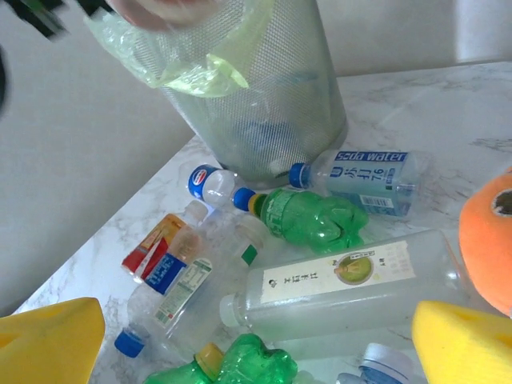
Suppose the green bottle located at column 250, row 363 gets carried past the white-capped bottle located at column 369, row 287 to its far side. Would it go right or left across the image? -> right
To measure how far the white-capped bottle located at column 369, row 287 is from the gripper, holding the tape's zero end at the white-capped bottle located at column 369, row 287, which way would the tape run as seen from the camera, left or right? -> left
